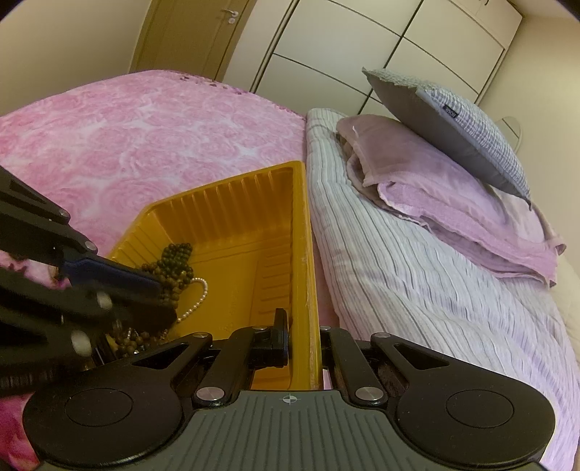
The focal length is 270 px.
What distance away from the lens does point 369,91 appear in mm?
1894

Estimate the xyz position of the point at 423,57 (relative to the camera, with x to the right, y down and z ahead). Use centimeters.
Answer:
(110.9, -159.9, 160.3)

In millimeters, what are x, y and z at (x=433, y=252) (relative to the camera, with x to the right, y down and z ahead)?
(204, 3, 346)

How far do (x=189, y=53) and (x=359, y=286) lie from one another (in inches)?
92.84

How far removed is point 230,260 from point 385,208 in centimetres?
27.2

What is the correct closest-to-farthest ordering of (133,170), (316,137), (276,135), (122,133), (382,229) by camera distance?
(382,229), (133,170), (122,133), (316,137), (276,135)

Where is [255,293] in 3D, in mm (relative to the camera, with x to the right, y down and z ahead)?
(-29, 37, 231)

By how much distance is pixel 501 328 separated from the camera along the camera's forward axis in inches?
11.24

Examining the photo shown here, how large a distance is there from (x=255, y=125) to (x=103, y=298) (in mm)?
865

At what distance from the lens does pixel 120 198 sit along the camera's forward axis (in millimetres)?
350

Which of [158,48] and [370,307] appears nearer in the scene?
[370,307]

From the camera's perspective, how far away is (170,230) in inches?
12.65

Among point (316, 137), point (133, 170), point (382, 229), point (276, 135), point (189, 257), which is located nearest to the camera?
point (189, 257)

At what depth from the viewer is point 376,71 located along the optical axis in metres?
0.587

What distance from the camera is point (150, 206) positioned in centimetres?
30.9

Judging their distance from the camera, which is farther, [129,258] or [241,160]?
[241,160]

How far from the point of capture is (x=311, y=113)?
3.527ft

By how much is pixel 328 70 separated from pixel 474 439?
2338mm

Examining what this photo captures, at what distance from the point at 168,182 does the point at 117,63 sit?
2.205 metres

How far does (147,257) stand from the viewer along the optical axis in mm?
283

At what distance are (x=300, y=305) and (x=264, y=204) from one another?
19.7 centimetres

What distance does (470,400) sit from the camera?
4.3 centimetres

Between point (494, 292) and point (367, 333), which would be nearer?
point (367, 333)
